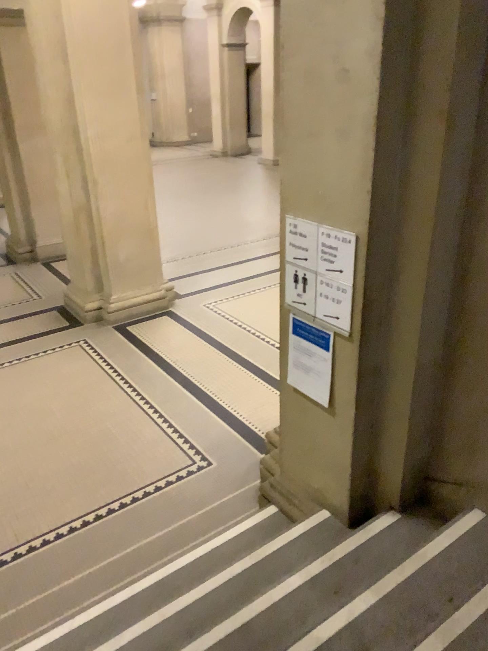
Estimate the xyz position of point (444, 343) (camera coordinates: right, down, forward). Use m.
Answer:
(0.87, 0.11, 2.32)

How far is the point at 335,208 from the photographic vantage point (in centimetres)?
217

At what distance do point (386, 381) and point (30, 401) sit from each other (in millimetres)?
3156

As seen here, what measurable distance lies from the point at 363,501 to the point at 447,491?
425 mm

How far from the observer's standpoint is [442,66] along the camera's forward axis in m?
1.81

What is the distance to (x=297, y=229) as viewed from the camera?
240 centimetres

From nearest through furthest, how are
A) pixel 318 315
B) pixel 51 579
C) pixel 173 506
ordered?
pixel 318 315 → pixel 51 579 → pixel 173 506

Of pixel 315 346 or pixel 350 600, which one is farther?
pixel 315 346

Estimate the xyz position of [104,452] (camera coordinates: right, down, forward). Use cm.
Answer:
(-98, 95, 379)

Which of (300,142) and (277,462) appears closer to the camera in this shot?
(300,142)

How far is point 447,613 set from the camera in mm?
1847

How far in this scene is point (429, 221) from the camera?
2.04 m

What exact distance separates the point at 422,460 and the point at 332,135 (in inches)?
60.4

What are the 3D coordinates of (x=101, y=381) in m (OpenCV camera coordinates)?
(-1.23, 0.55, 4.66)

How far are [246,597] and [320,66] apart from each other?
7.06ft

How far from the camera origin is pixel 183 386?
4.54m

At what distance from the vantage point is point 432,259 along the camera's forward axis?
2.10m

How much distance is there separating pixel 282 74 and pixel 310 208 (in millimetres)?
554

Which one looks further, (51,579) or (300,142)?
(51,579)

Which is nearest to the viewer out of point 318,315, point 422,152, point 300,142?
point 422,152

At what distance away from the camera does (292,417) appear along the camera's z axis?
9.28ft

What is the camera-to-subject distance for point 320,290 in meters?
2.38

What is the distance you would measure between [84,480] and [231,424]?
1.12 meters
